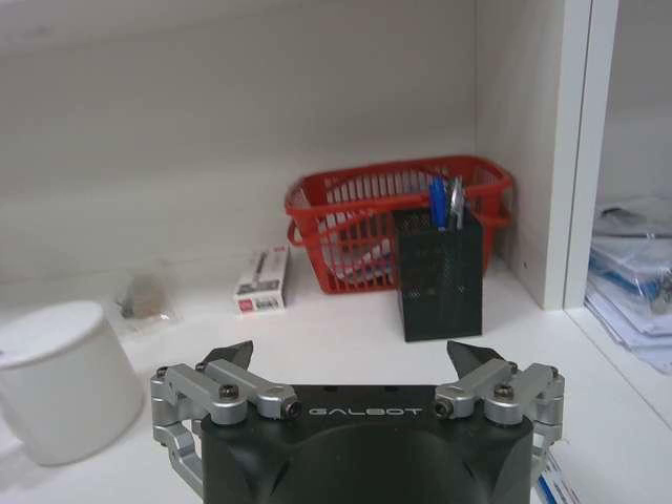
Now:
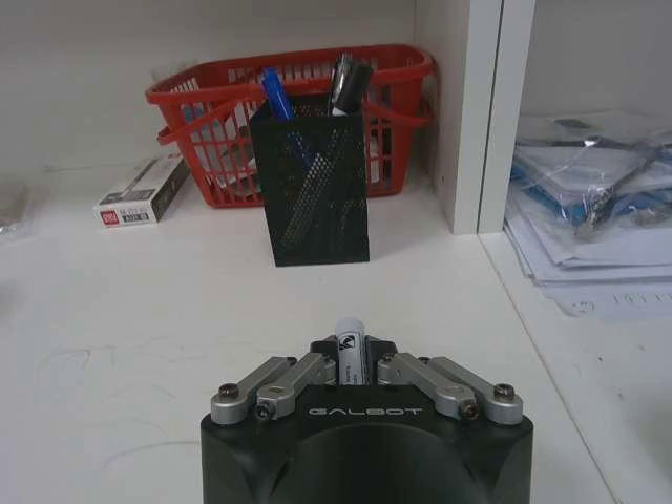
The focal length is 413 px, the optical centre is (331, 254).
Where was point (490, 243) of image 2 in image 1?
[577, 316]
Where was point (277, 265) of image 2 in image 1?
[407, 341]
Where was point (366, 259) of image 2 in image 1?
[479, 333]
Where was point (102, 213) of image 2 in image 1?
[240, 302]
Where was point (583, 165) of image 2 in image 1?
[649, 253]
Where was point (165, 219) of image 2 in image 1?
[289, 306]
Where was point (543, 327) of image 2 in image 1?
[646, 384]
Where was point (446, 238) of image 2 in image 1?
[539, 314]
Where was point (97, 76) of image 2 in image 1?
[216, 188]
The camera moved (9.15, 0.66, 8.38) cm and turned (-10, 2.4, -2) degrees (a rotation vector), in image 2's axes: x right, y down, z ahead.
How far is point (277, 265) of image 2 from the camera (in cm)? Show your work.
Match in image 1: (407, 341)
Lens distortion: small
Without the rotation = (407, 341) rotated by (10, -2.4, 2) degrees = (386, 270)
Shift in x = 386 - 277 = 109 px
Pixels from centre = 386 - 331 = 55 px
Depth = (focal length * move right - pixels from centre * move ahead) / shift = (413 * 9.15 - 55 * 8.38) / 109 = (3778.95 - 460.9) / 109 = 3318.05 / 109 = 30.4 cm
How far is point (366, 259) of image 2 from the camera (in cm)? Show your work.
Match in image 1: (479, 333)
Lens distortion: small
Without the rotation = (479, 333) rotated by (10, -2.4, 2) degrees = (456, 264)
Shift in x = 456 - 366 = 90 px
Pixels from centre = 456 - 331 = 125 px
Depth = (focal length * move right - pixels from centre * move ahead) / shift = (413 * 9.15 - 125 * 8.38) / 90 = (3778.95 - 1047.5) / 90 = 2731.45 / 90 = 30.3 cm
